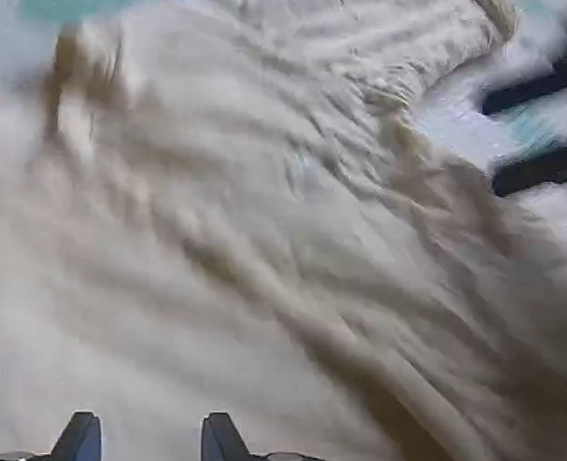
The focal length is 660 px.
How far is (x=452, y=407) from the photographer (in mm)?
230

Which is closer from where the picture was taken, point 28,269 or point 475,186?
point 28,269

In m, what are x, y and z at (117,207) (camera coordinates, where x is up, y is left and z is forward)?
(0.009, 0.064, 0.247)

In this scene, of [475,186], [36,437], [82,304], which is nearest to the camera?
[36,437]

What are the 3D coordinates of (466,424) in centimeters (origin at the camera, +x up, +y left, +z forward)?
(-6.9, -6.9, 22.8)

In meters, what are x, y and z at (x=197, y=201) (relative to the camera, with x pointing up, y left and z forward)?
(0.012, 0.034, 0.257)

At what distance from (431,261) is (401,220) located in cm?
2.4

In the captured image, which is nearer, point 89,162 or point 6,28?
point 89,162

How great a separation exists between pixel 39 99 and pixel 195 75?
74 mm

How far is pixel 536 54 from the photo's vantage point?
1.640 feet

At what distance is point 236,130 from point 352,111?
0.07 meters

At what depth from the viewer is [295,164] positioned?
0.29 meters

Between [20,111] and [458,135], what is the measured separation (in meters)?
0.24

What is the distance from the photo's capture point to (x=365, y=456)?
0.701 ft

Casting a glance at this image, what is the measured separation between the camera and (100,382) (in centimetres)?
20.6

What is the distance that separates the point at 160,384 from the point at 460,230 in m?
0.15

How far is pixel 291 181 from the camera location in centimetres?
28.0

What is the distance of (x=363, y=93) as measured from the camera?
332 mm

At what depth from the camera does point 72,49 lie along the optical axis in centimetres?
29.0

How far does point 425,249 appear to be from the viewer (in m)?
0.28

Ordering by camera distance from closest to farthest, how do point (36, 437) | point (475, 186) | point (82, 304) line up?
point (36, 437)
point (82, 304)
point (475, 186)

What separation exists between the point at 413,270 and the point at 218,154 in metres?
0.10

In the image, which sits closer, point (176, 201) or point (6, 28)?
point (176, 201)
